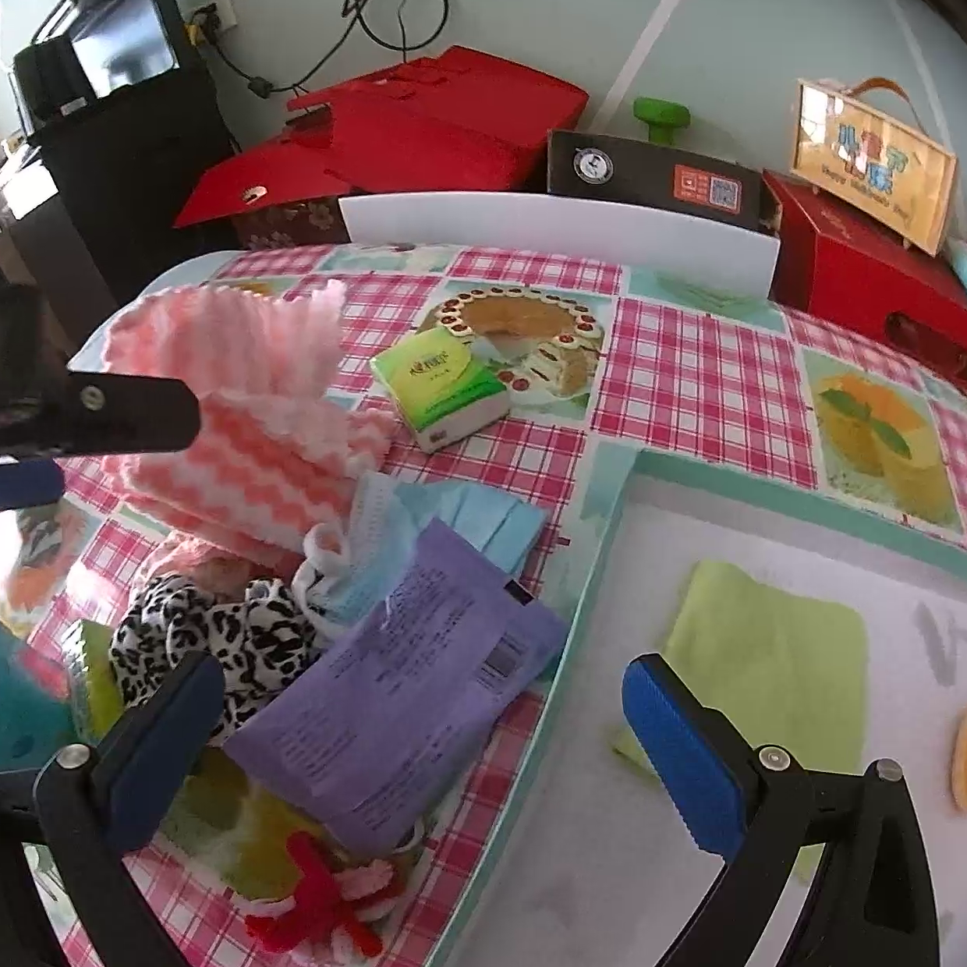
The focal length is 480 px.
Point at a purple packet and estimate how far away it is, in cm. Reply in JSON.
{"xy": [404, 698], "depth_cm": 13.4}
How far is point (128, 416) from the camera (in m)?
0.085
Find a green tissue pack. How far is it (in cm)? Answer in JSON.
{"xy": [443, 386], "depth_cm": 21.4}
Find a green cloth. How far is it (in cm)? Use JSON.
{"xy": [770, 651], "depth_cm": 13.1}
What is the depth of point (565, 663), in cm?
12.9
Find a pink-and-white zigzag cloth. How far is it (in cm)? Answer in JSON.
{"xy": [248, 402], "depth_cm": 15.2}
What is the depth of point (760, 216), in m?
0.251
